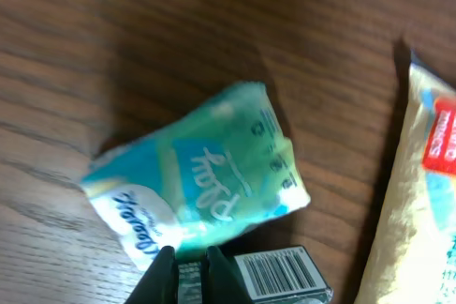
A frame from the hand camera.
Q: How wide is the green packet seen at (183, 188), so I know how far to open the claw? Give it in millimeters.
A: 49
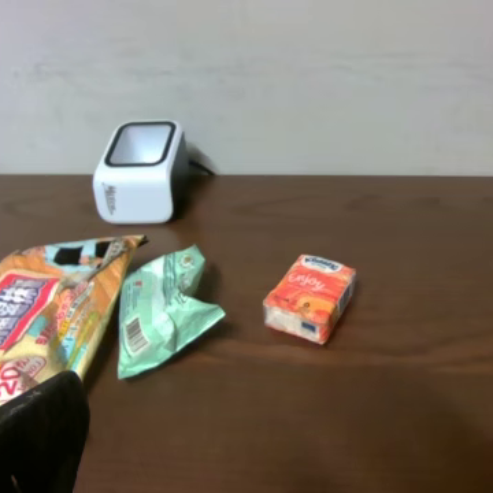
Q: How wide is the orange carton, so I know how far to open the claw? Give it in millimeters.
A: 53
